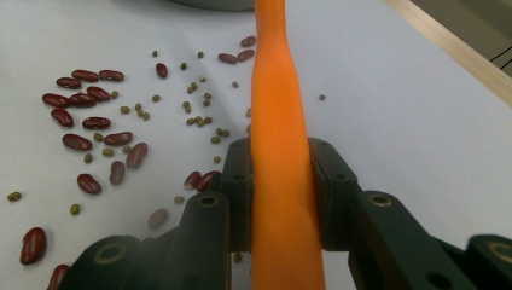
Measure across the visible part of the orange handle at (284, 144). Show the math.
Physical size: about 2.0 cm
Endpoints: (250, 146), (308, 144)
Size in pixels = sqrt((308 - 250)^2 + (146 - 144)^2) = 58 px
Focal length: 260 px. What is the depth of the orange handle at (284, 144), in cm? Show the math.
Depth = focal length * physical size / size in pixels = 260 * 2.0 / 58 = 9.0 cm
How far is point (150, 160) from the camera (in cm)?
15.6
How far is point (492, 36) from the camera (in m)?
1.041
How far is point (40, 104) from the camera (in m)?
0.164
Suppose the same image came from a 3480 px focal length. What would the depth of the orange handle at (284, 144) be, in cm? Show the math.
Depth = focal length * physical size / size in pixels = 3480 * 2.0 / 58 = 120.0 cm
